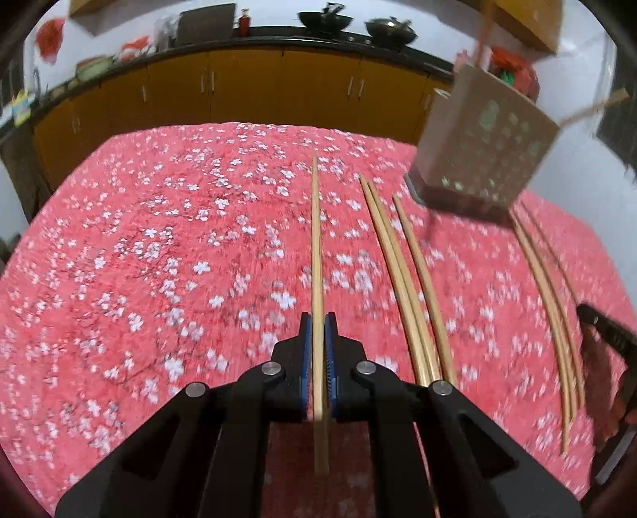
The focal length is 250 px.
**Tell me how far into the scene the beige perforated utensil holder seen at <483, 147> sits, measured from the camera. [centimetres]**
The depth is 16.2 centimetres.

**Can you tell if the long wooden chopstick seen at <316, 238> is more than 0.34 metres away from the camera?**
Nope.

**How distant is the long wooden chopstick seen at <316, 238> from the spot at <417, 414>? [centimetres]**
Around 12.5 centimetres, point to point.

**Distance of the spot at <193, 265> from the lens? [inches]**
Looks like 5.6 inches.

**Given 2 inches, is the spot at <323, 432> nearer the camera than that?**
Nope.

